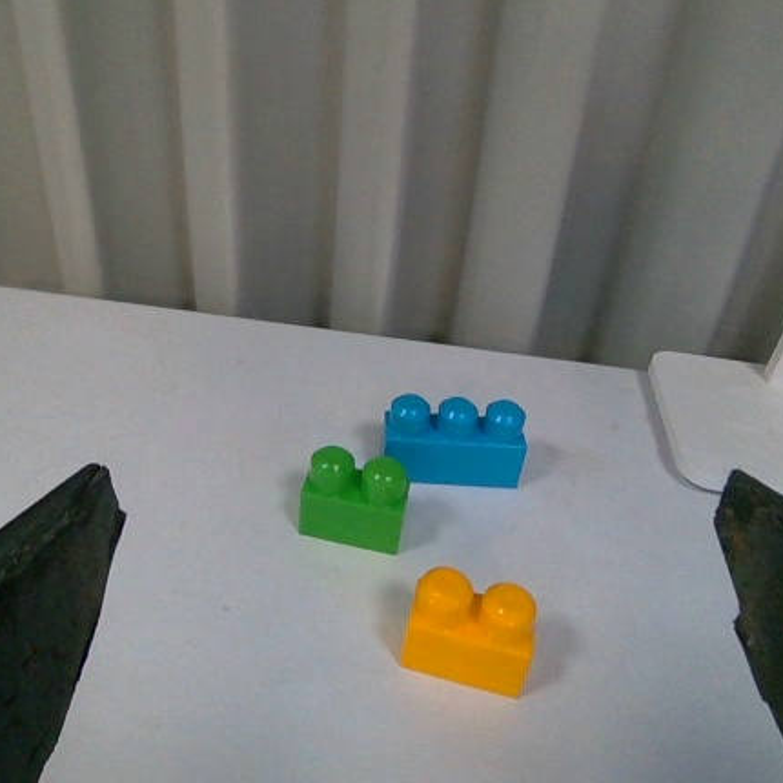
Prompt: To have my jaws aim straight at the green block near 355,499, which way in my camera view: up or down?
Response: down

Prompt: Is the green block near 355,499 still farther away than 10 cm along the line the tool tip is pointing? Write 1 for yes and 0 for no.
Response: 1

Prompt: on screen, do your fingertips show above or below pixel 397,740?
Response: above

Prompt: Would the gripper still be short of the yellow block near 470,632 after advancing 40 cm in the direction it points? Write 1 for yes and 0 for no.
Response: 0

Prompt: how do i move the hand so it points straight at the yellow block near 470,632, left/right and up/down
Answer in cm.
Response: 5.5 cm to the right, 23.3 cm down

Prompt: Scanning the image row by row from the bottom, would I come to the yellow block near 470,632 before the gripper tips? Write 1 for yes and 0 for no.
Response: 1

